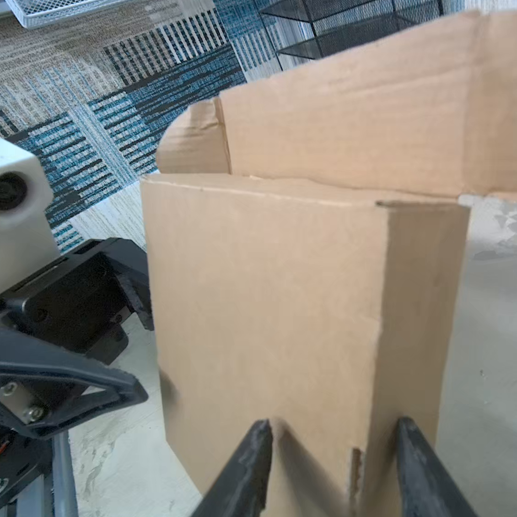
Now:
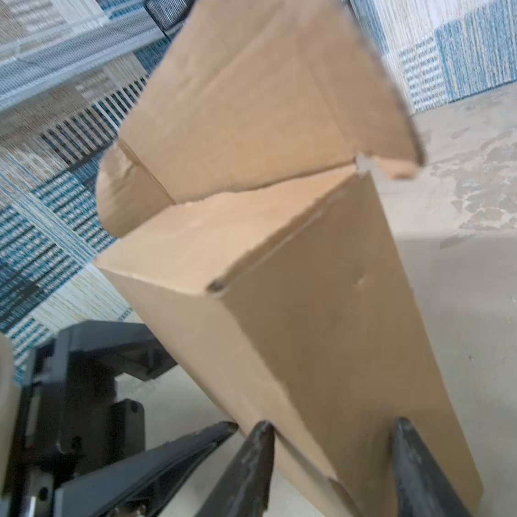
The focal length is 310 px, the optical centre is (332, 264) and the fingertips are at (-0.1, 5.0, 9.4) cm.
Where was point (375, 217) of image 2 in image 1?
[460, 241]
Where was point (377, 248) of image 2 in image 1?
[454, 265]
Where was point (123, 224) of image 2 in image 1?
[175, 166]
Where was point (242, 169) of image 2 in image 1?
[337, 168]
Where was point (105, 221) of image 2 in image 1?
[162, 154]
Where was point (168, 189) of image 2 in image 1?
[233, 159]
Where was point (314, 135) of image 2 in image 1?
[434, 164]
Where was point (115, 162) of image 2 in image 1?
[202, 113]
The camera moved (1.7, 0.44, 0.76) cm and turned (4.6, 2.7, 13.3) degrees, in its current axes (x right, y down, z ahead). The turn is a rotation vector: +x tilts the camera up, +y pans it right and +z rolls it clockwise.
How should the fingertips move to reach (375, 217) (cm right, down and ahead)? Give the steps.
In image 1: (460, 241)
Lens distortion: small
With the camera's turn undone = (460, 241) rotated by (-4.6, -2.7, -13.3) degrees = (437, 239)
Disparity in x = 437 − 375 = 62 px
Pixels from centre = 437 − 332 = 105 px
Depth = (focal length × move right − pixels from centre × move ahead) ÷ disparity = (310 × 1.7 − 105 × 0.76) ÷ 62 = (527 − 79.8) ÷ 62 = 447.2 ÷ 62 = 7.2 cm
Right of the camera = (x − centre x) × depth ÷ focal length = (375 − 332) × 7.2 ÷ 310 = 1.0 cm
Down from the camera = (y − centre y) × depth ÷ focal length = (217 − 264) × 7.2 ÷ 310 = -1.1 cm
Offset = (right, down, depth) − fingertips = (1.0, -1.1, 7.2) − (-0.1, 5.0, 9.4) = (1.1, -6.1, -2.2) cm
Would the fingertips close on that exact spot? no
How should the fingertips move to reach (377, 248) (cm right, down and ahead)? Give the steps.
In image 1: (454, 265)
Lens distortion: small
With the camera's turn undone = (454, 265) rotated by (-4.6, -2.7, -13.3) degrees = (437, 263)
Disparity in x = 437 − 377 = 60 px
Pixels from centre = 437 − 332 = 105 px
Depth = (focal length × move right − pixels from centre × move ahead) ÷ disparity = (310 × 1.7 − 105 × 0.76) ÷ 60 = (527 − 79.8) ÷ 60 = 447.2 ÷ 60 = 7.5 cm
Right of the camera = (x − centre x) × depth ÷ focal length = (377 − 332) × 7.5 ÷ 310 = 1.1 cm
Down from the camera = (y − centre y) × depth ÷ focal length = (248 − 264) × 7.5 ÷ 310 = -0.4 cm
Offset = (right, down, depth) − fingertips = (1.1, -0.4, 7.5) − (-0.1, 5.0, 9.4) = (1.2, -5.4, -1.9) cm
Would the fingertips close on that exact spot? no
